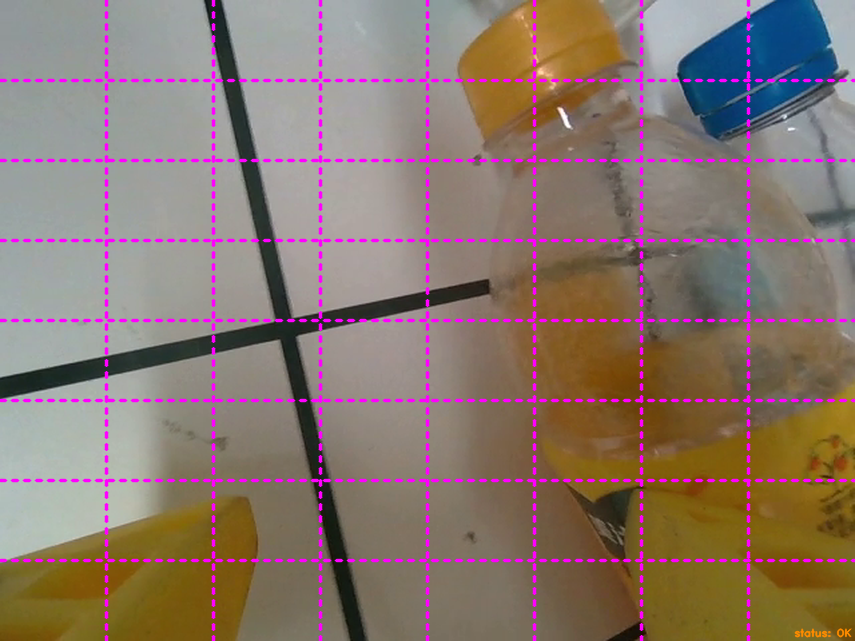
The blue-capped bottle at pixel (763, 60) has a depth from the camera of 113 mm.
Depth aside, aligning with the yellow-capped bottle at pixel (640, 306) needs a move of 33 mm right and 36 mm up.
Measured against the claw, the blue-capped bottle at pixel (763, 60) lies right.
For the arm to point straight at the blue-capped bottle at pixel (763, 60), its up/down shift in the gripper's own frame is 73 mm up.
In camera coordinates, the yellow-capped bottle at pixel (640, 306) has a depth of 87 mm.
